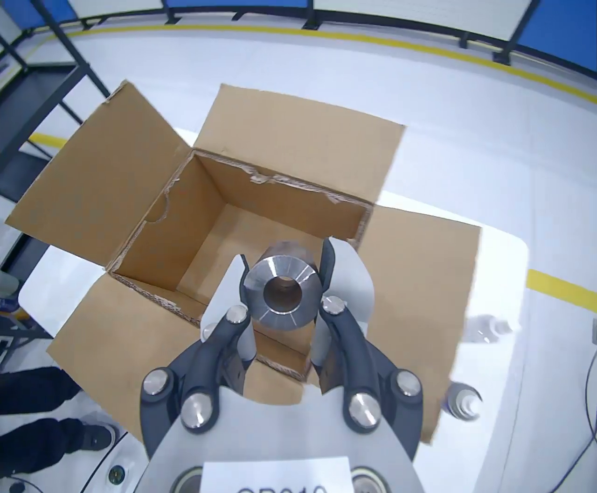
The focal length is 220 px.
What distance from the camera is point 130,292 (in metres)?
0.280

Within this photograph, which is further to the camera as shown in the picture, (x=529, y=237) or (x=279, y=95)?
(x=529, y=237)

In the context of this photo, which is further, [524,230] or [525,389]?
[524,230]

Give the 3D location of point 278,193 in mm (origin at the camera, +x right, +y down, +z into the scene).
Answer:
(-18, -84, 368)

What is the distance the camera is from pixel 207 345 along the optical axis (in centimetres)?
7.6

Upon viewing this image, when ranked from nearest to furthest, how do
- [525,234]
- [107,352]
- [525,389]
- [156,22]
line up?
[107,352] < [525,389] < [525,234] < [156,22]

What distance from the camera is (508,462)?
69.0 centimetres

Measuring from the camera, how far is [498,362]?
34.5 centimetres

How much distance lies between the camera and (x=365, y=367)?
0.068m

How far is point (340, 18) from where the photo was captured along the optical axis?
5.782ft

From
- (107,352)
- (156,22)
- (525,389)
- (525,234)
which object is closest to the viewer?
(107,352)

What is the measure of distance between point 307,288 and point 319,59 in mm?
2260

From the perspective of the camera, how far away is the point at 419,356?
0.697 feet

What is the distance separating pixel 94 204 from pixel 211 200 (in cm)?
19.5

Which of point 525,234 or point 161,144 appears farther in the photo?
point 525,234

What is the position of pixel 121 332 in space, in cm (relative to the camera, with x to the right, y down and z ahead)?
(-19.6, 10.1, 26.2)

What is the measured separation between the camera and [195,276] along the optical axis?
1.470ft

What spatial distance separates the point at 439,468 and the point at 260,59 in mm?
2462

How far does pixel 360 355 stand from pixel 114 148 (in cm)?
37.7

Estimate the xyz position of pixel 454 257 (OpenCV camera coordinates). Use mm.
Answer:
(182, 12, 240)

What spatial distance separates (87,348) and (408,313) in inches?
14.31

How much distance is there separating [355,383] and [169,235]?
1.311 feet

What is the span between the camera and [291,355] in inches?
13.28
